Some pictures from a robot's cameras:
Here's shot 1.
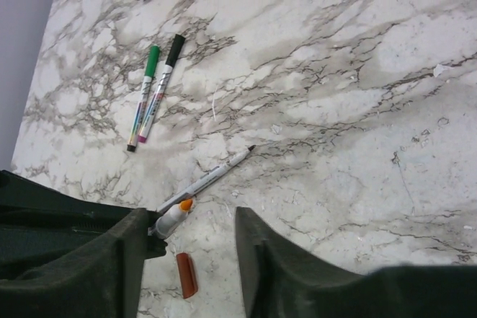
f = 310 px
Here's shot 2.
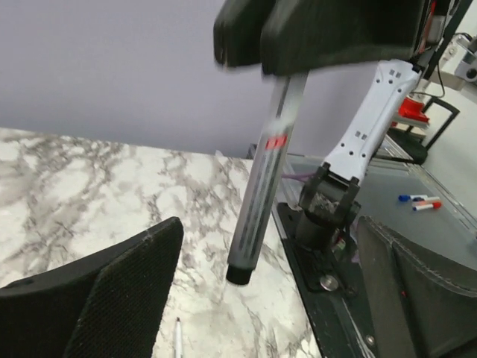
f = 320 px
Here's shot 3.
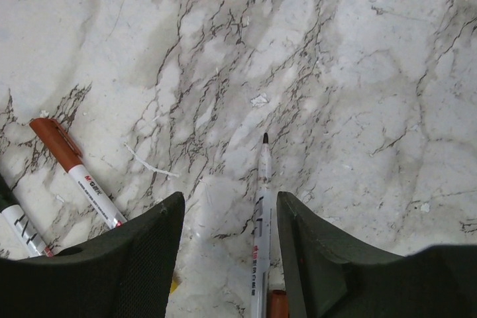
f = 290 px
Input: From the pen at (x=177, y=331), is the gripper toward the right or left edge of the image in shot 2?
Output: right
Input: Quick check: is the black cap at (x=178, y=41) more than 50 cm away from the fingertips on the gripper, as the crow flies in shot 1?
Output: nope
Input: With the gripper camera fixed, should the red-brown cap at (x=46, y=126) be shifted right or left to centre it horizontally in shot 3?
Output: right
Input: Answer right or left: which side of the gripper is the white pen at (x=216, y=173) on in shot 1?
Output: right
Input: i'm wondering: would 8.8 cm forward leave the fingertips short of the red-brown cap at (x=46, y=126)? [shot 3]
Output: nope
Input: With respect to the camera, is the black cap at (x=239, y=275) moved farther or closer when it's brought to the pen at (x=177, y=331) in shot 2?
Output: farther
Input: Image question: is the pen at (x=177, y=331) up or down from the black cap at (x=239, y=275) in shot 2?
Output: down
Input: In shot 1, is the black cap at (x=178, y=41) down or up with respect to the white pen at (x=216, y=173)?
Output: up
